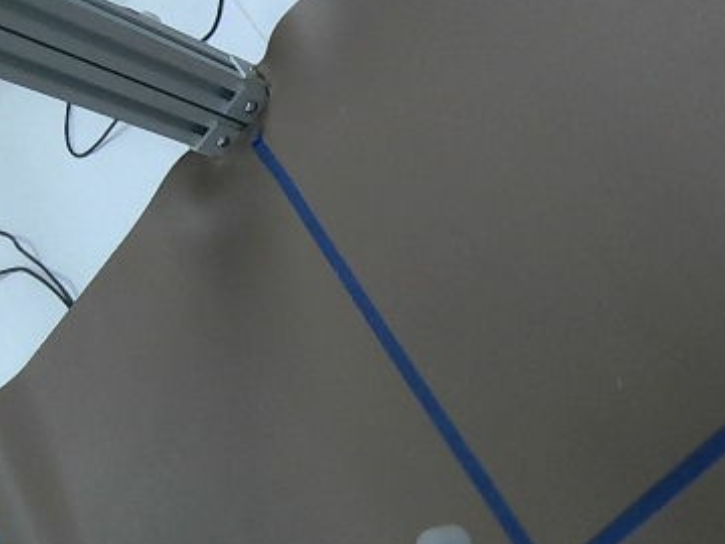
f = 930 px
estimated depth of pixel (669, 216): 467 mm.
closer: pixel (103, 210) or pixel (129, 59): Pixel (129, 59).
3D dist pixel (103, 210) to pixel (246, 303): 346 mm.
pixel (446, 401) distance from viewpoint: 531 mm.
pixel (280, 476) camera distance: 599 mm.
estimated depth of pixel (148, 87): 602 mm.
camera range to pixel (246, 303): 641 mm.
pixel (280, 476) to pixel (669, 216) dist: 293 mm.
